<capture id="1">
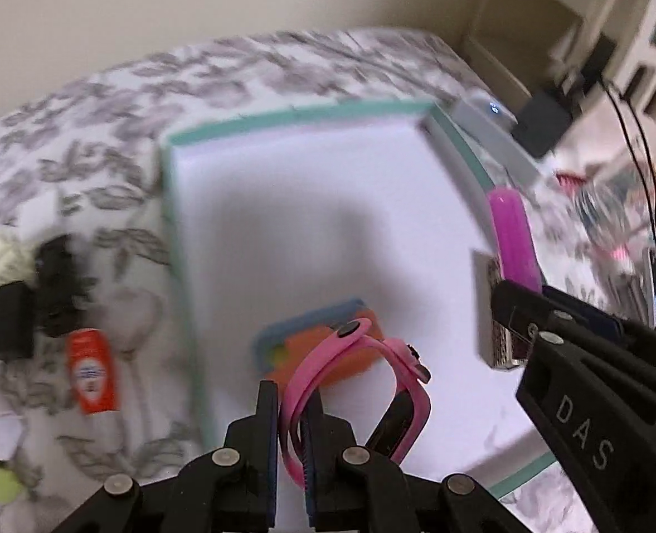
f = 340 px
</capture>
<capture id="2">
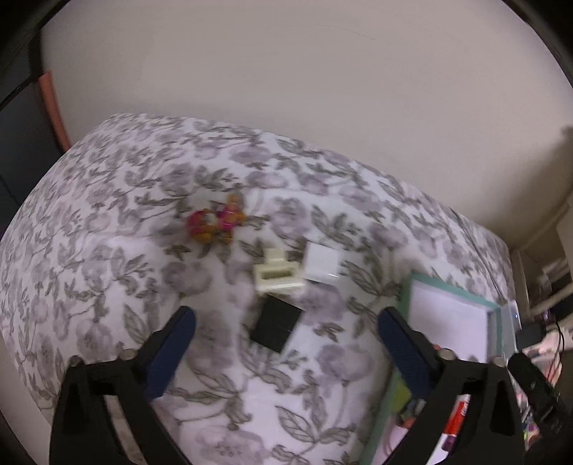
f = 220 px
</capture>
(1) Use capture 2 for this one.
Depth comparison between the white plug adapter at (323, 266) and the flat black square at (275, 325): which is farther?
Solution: The white plug adapter, by depth.
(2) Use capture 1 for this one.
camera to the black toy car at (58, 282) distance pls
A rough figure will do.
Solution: 17 cm, roughly.
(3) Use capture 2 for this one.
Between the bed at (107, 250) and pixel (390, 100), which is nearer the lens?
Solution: That's the bed at (107, 250).
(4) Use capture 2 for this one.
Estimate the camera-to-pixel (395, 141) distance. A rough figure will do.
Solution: About 35 cm from the camera.
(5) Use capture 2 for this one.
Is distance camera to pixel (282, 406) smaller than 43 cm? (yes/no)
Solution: Yes
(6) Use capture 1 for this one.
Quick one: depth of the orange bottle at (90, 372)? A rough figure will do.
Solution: Roughly 16 cm from the viewpoint.
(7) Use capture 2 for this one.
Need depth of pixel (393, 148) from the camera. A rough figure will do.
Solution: 37 cm from the camera.
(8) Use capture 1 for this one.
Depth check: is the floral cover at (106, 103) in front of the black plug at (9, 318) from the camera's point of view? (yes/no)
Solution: No
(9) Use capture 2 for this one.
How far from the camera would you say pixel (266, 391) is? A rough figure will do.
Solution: It's about 19 cm away.
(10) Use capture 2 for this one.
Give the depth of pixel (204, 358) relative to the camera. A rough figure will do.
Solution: The depth is 20 cm.
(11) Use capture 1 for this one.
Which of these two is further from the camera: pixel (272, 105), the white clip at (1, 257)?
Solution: Pixel (272, 105) is the farther one.
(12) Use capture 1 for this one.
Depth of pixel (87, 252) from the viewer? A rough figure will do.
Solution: 21 cm or so.
